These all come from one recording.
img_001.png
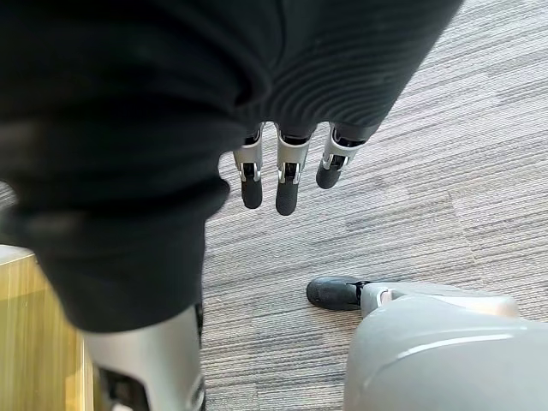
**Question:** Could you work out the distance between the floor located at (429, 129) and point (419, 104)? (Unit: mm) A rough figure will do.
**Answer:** 63 millimeters.

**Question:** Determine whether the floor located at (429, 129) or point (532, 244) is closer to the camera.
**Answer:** Point (532, 244).

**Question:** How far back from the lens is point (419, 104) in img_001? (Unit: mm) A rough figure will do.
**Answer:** 561 millimeters.

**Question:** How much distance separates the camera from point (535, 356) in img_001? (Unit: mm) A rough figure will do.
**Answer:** 113 millimeters.

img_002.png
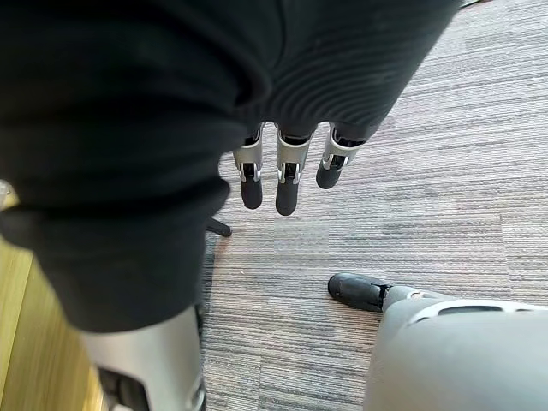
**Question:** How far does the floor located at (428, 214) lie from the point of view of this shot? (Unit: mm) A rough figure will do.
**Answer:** 522 millimeters.

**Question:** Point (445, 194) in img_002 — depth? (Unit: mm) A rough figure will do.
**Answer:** 520 millimeters.

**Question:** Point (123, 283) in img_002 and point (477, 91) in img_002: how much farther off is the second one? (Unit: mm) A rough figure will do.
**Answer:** 496 millimeters.

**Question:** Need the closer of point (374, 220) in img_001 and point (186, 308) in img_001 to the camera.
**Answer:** Point (186, 308) in img_001.

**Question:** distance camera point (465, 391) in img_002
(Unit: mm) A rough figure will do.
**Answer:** 99 millimeters.

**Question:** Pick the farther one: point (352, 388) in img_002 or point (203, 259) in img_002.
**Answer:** Point (352, 388) in img_002.

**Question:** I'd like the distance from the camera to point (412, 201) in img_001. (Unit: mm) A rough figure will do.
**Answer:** 524 millimeters.

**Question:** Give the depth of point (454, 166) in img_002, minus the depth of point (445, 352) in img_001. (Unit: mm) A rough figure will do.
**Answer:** 406 millimeters.

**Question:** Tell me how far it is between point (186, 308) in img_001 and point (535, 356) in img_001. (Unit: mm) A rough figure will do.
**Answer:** 154 millimeters.

